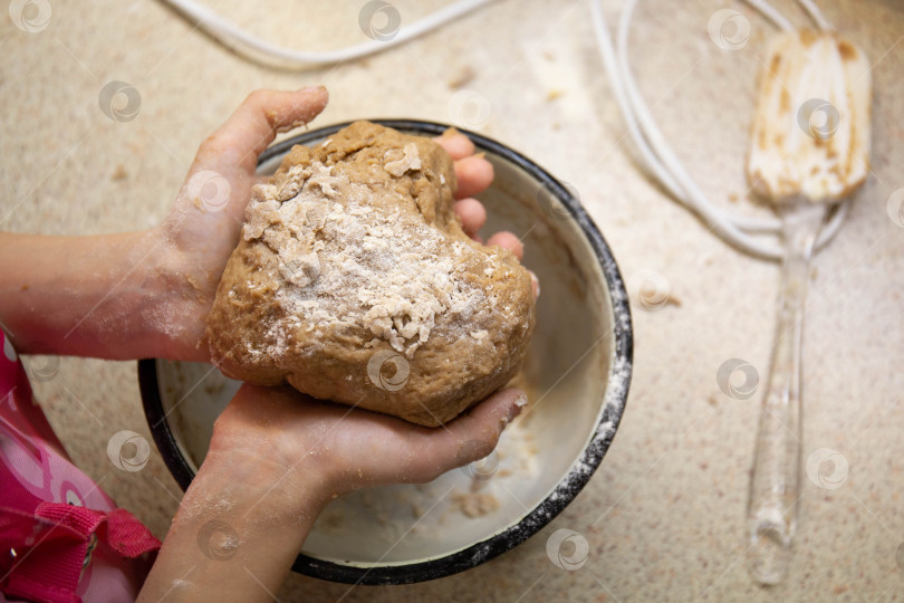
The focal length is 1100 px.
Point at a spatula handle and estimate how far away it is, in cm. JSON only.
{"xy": [780, 415], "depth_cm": 51.8}
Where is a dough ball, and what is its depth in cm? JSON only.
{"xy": [369, 283], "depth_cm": 40.3}
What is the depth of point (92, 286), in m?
0.447
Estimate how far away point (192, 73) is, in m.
0.576
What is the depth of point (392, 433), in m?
0.422
